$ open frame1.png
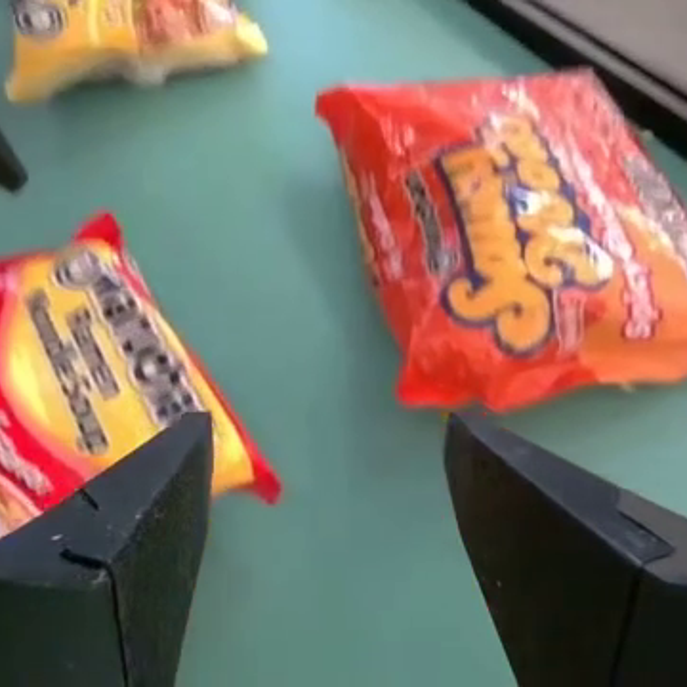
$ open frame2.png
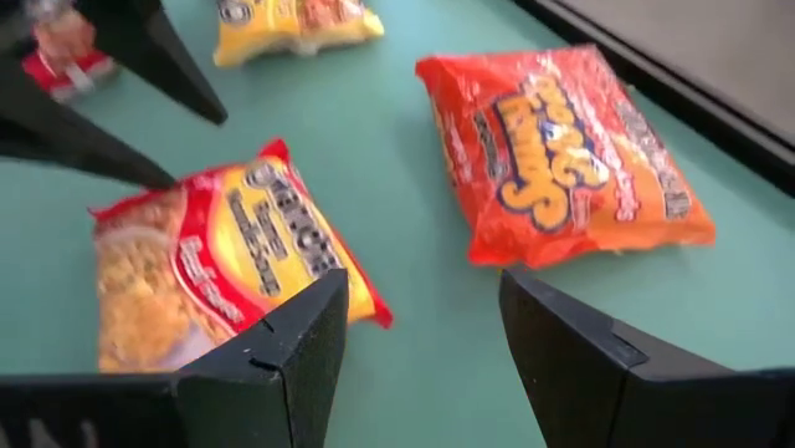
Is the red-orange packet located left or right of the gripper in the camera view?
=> Right
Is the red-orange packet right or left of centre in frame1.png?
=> Right
